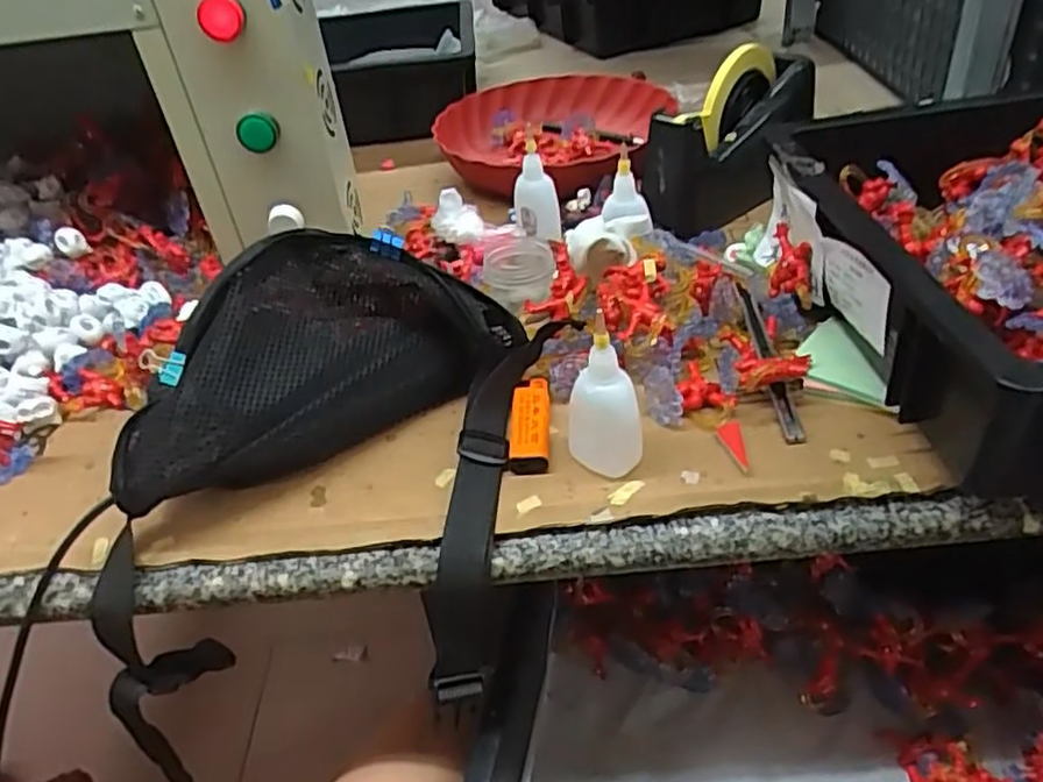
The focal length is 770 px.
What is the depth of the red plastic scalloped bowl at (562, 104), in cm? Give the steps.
Endpoints: (435, 118), (676, 112)
Actual size ≈ 24.9 cm
Apparent size = √((676 - 435)² + (118 - 112)²) = 241 px
Depth = focal length · actual size / apparent size = 770 · 24.9 / 241 = 79.6 cm
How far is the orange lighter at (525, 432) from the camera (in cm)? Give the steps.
Endpoints: (529, 379), (527, 475)
Actual size ≈ 5.9 cm
Apparent size = √((529 - 527)² + (475 - 379)²) = 96 px
Depth = focal length · actual size / apparent size = 770 · 5.9 / 96 = 47.3 cm
